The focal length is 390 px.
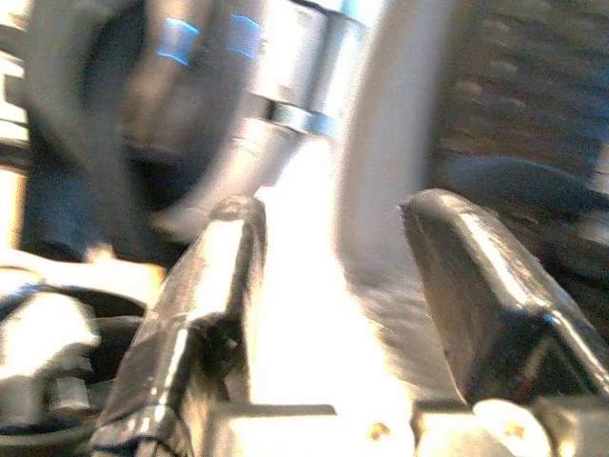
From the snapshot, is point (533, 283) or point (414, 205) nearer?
point (533, 283)

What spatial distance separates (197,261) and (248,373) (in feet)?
0.067

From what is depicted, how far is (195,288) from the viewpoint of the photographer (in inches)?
2.37

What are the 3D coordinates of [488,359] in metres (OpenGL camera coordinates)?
(0.030, -0.023, -0.064)

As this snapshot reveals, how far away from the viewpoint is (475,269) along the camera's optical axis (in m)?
0.067

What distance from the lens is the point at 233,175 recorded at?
0.318 meters

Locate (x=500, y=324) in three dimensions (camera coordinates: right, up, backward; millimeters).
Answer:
(31, -16, -60)

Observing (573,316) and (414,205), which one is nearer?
(573,316)

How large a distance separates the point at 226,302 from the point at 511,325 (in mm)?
44

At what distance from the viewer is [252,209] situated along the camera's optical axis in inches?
3.12

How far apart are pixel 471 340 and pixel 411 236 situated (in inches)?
1.32

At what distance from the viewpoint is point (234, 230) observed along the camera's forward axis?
0.231 feet

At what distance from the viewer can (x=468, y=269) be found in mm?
69

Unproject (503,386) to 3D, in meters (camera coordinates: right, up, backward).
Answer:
(0.033, -0.027, -0.064)

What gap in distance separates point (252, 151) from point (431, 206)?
0.778 feet

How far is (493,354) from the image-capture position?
2.49 inches

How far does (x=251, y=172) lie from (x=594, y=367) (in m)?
0.275

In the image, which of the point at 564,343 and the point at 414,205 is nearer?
the point at 564,343

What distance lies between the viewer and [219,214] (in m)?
0.076

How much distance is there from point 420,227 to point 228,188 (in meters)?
0.252

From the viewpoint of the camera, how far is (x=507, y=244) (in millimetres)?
68
